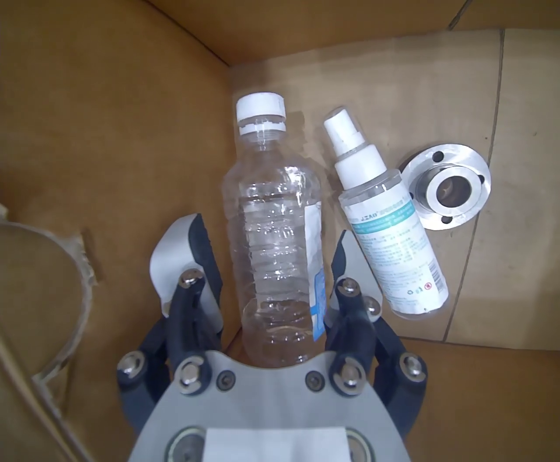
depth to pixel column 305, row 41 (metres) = 0.128
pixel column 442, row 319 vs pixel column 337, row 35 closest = pixel column 337, row 35
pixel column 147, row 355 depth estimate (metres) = 0.069
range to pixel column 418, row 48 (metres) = 0.120
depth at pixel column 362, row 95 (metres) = 0.138
